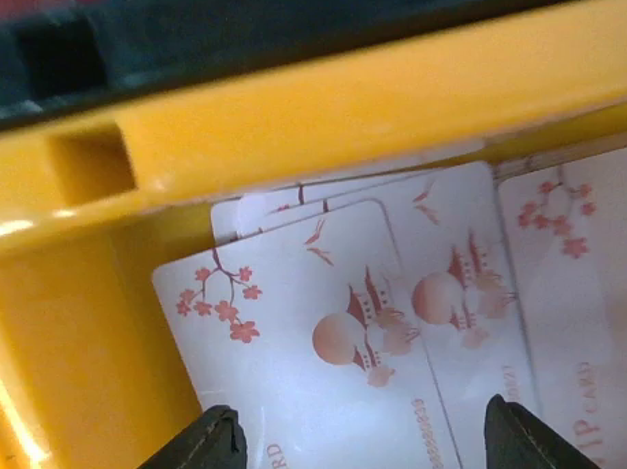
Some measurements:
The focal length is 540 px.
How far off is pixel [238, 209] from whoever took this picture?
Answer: about 124 mm
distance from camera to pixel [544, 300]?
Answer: about 124 mm
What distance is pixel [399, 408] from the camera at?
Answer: about 128 mm
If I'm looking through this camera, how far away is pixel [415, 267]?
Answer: about 124 mm
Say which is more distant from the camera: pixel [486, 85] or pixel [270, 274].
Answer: pixel [270, 274]
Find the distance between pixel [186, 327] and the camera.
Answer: about 126 mm
